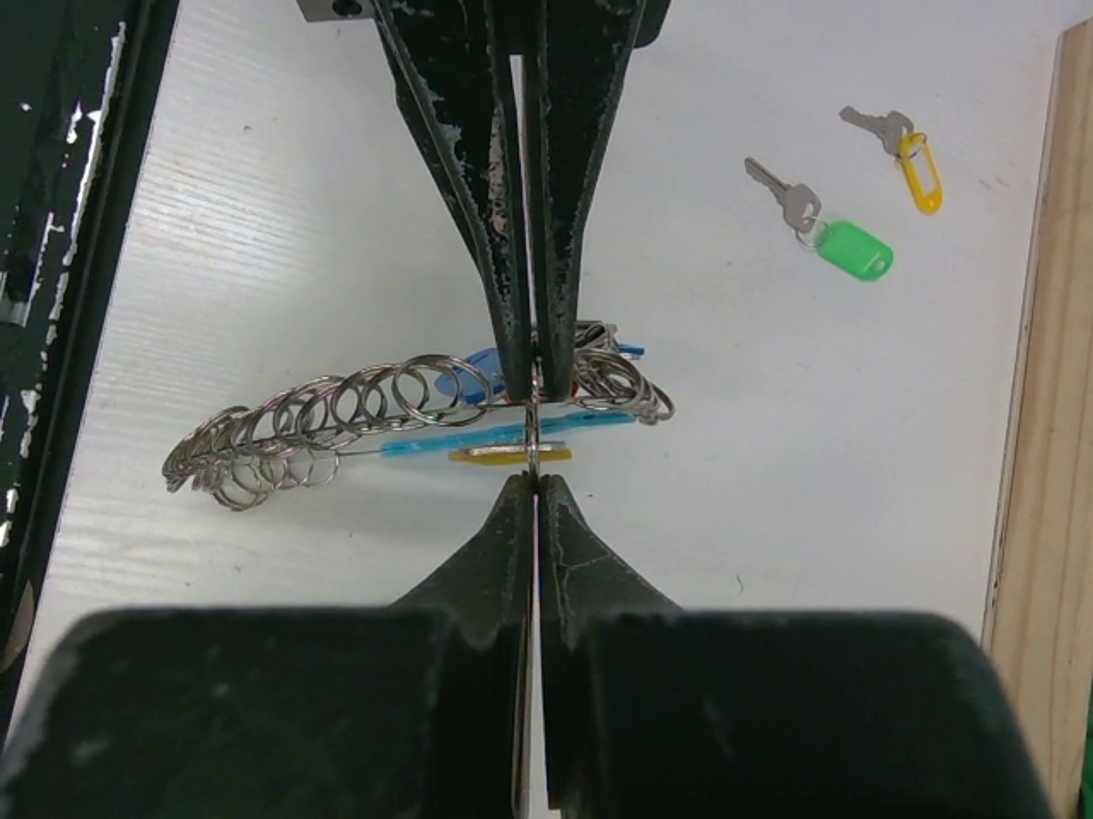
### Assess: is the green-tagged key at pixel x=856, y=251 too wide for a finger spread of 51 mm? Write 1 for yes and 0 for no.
0

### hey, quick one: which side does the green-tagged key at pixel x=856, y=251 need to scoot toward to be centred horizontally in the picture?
Left.

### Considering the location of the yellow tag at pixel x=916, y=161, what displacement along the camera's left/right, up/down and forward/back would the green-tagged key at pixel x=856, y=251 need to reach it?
Right by 48 mm, up by 60 mm, forward by 27 mm.

